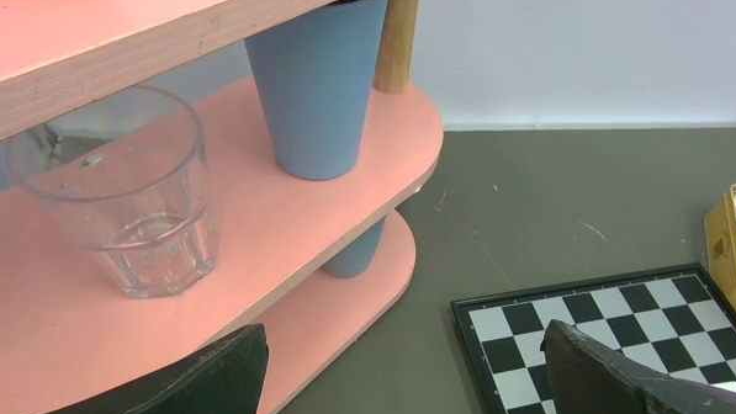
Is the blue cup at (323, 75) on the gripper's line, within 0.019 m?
no
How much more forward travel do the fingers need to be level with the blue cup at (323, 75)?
0.176 m
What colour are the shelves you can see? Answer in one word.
Pink
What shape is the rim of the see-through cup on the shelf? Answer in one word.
Round
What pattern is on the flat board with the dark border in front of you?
Black and white checks
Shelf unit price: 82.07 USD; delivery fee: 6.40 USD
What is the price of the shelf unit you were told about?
The shelf unit costs 82.07 USD.
